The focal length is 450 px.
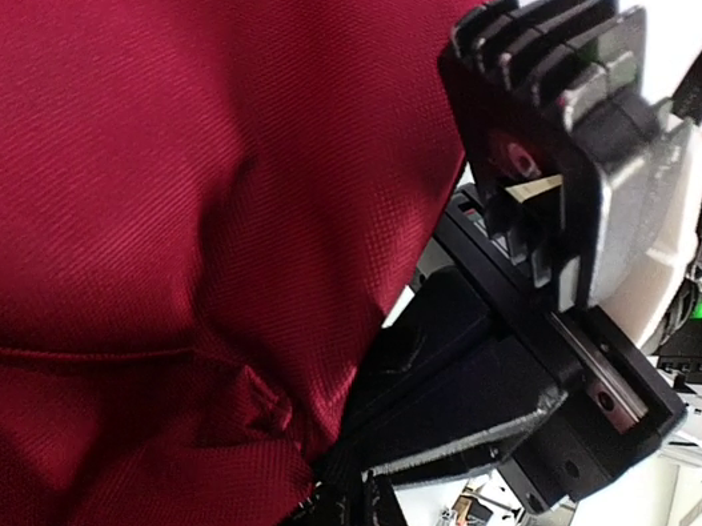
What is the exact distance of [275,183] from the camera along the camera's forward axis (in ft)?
0.35

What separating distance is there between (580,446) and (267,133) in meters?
0.12

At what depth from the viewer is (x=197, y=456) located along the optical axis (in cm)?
9.4

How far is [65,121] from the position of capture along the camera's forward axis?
0.08 m

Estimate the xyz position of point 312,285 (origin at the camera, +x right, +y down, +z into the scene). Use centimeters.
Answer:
(-0.9, 0.5, 10.5)

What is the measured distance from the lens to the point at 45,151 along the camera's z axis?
75 millimetres

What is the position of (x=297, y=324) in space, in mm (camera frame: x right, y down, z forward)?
(-12, 14, 105)

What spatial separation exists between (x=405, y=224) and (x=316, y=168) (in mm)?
25

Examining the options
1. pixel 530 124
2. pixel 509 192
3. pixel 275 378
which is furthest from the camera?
pixel 275 378

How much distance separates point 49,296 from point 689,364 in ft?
0.79

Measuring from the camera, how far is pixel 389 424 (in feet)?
0.35

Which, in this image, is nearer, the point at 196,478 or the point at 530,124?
the point at 530,124

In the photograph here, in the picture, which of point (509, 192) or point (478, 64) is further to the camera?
point (509, 192)

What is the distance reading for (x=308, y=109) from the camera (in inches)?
4.17

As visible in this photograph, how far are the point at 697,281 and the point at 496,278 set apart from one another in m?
0.09

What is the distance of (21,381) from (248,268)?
6.1 cm

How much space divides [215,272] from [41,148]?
0.05 metres

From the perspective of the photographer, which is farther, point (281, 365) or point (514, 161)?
point (281, 365)

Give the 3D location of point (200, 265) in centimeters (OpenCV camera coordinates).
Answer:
(-3.7, 0.1, 10.7)

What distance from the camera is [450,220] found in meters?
0.13

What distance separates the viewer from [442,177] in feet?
0.37

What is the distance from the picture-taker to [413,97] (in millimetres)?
107

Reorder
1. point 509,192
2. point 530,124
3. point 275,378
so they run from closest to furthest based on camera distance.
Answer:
point 530,124, point 509,192, point 275,378
